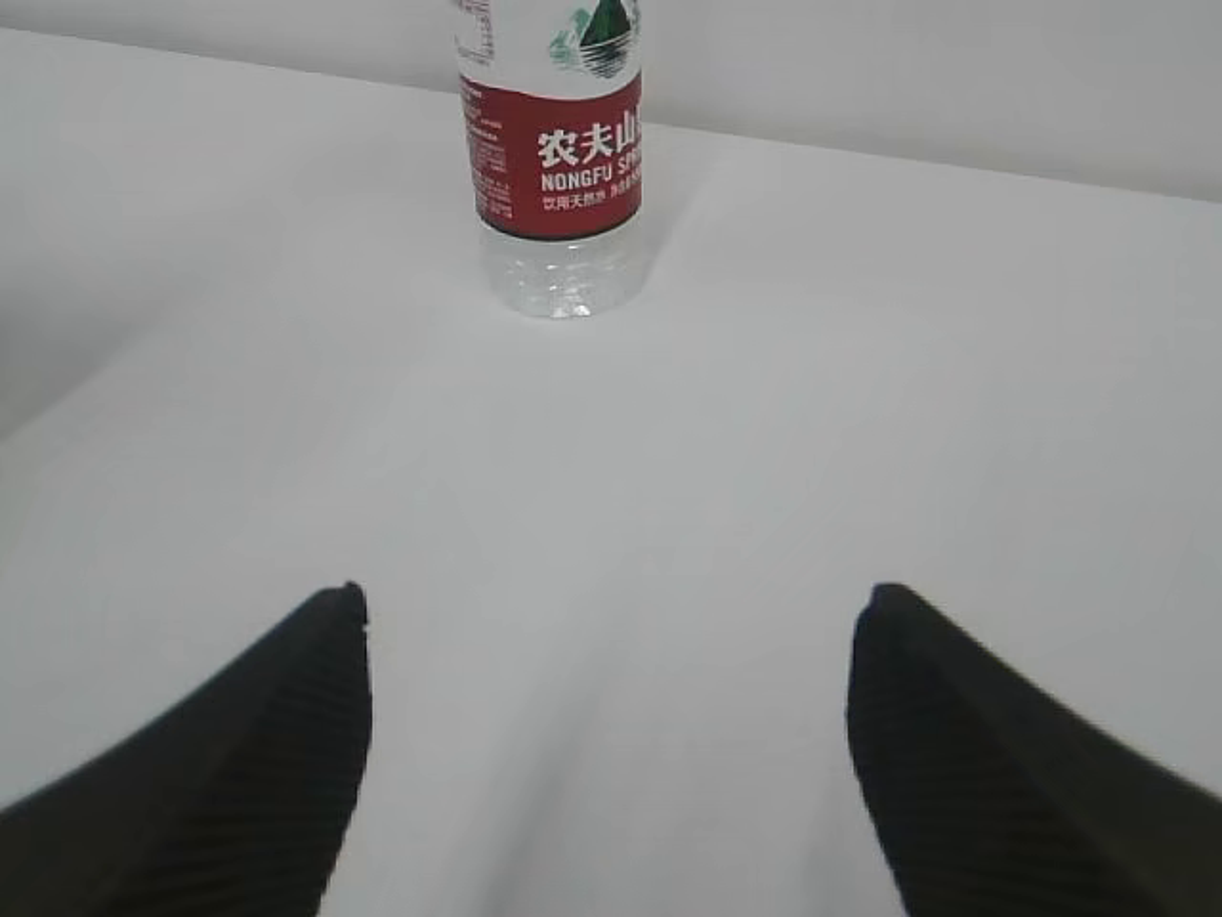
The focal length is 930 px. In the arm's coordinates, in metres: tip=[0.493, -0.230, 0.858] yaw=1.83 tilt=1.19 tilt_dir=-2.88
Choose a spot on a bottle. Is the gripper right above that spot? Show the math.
Bottle: at (556, 172)
Spot straight below the gripper: (607, 889)
Error right in the picture ≈ -0.013 m
Error up in the picture ≈ 0.213 m
Picture right, in the arm's axes = (cos(yaw), sin(yaw)) = (cos(1.83), sin(1.83)) = (-0.256, 0.967)
Picture up, in the arm's axes = (-sin(yaw), cos(yaw)) = (-0.967, -0.256)
Move = error right * picture right + error up * picture up = -0.013 * (-0.256, 0.967) + 0.213 * (-0.967, -0.256) = (-0.203, -0.067) m
Goal = tip + move = (0.493, -0.230) + (-0.203, -0.067) = (0.290, -0.297) m
Distance to move = sqrt((-0.203)^2 + (-0.067)^2) = 0.214 m
Lined up (within 0.02 m)? 0.214 >= 0.02, so no
